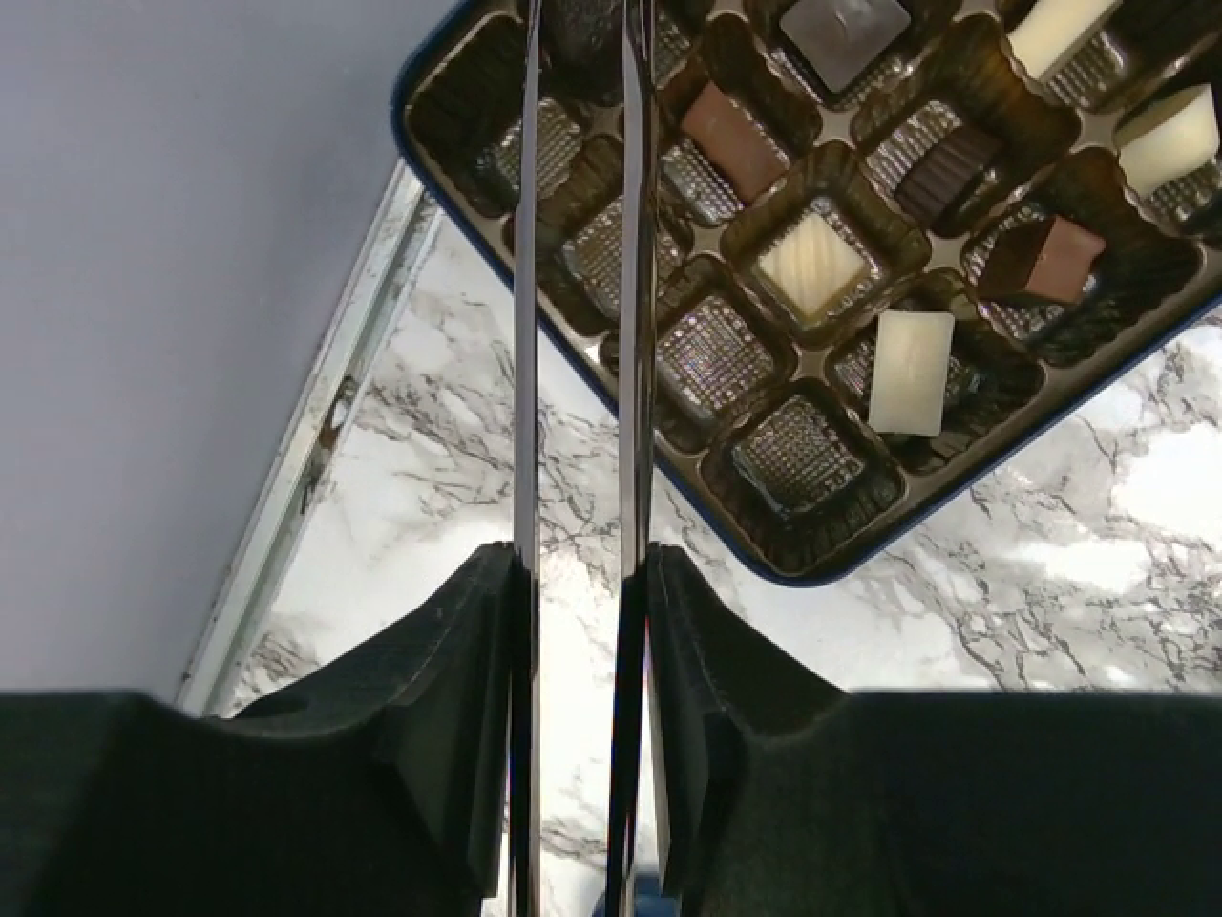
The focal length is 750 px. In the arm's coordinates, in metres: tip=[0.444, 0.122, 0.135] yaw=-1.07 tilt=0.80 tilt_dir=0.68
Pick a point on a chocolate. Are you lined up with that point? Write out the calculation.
Chocolate: at (1041, 258)
Where the gripper would land if lowered straight down: (659, 490)
Gap right in the picture ≈ 0.106 m
Gap up in the picture ≈ 0.069 m
Picture right, in the arm's axes = (cos(yaw), sin(yaw)) = (cos(-1.07), sin(-1.07)) = (0.480, -0.877)
Picture up, in the arm's axes = (-sin(yaw), cos(yaw)) = (0.877, 0.480)
Move = gap right * picture right + gap up * picture up = 0.106 * (0.480, -0.877) + 0.069 * (0.877, 0.480) = (0.111, -0.060) m
Target = tip + move = (0.444, 0.122) + (0.111, -0.060) = (0.555, 0.062) m
Distance to move = sqrt(0.111^2 + (-0.060)^2) = 0.126 m
Lined up (within 0.02 m)? 0.126 >= 0.02, so no
